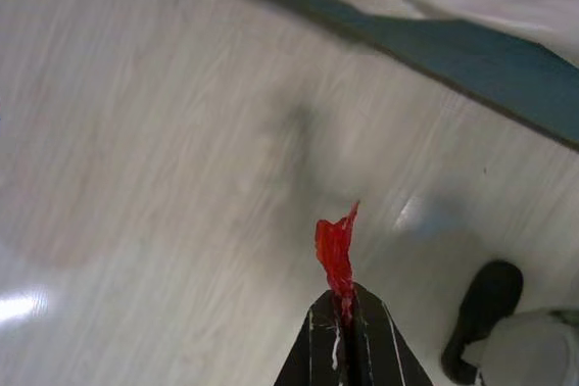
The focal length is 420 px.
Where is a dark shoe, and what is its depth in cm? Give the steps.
Location: (482, 311)
Opposite edges: (448, 377), (510, 263)
Size in pixels = √((510 − 448)² + (377 − 263)²) = 130 px
Actual size ≈ 18.7 cm
Distance = focal length × actual size / size in pixels = 420 × 18.7 / 130 = 60.4 cm
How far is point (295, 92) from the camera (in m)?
0.633
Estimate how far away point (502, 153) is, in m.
0.582
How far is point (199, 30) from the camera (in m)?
0.660
